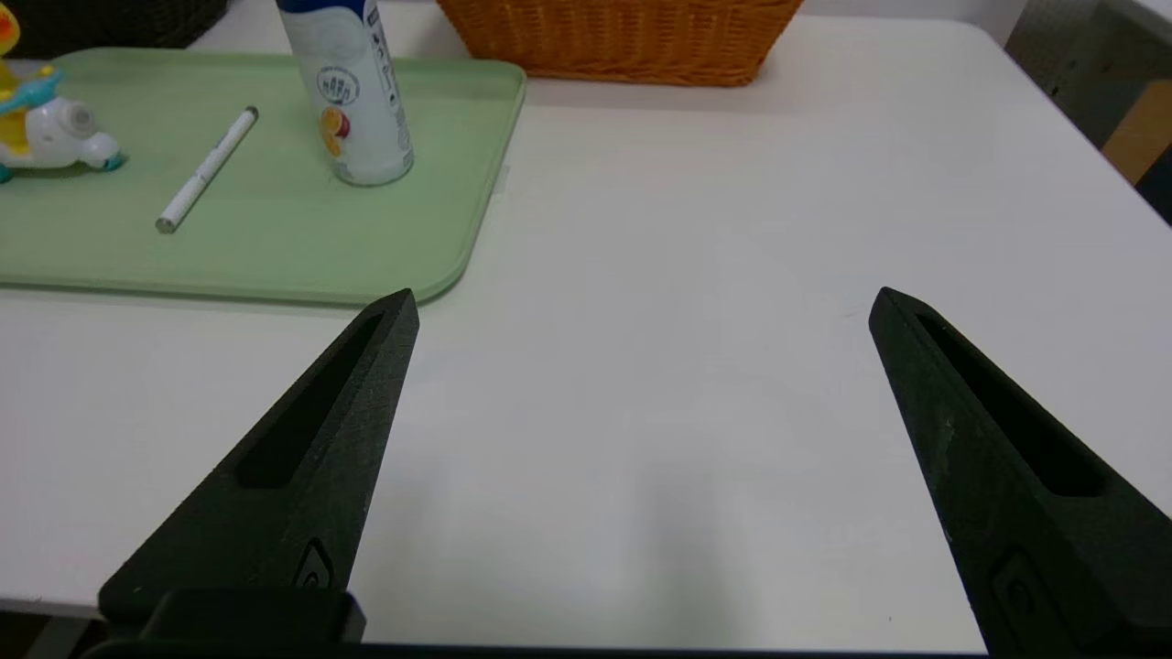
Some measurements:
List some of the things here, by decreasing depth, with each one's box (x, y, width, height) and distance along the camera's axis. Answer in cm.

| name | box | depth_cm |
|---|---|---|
| brown wicker basket | [438, 0, 364, 86] | 43.5 |
| green tray | [0, 49, 526, 256] | 34.7 |
| white pen | [156, 106, 102, 128] | 33.6 |
| white beverage can | [277, 0, 137, 185] | 30.6 |

